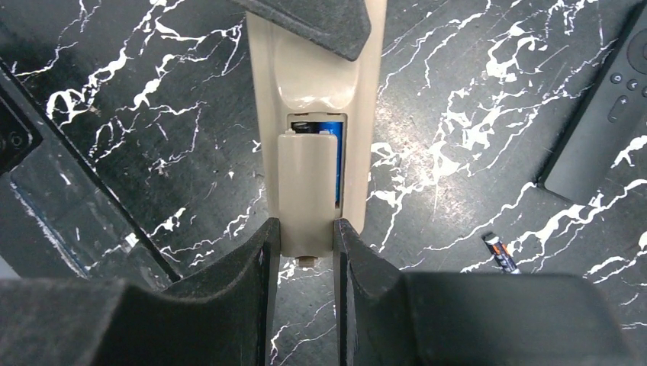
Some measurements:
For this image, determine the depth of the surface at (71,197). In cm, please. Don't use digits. Twenty-nine centimetres
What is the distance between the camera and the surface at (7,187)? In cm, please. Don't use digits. Thirty centimetres
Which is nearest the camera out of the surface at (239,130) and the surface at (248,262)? The surface at (248,262)
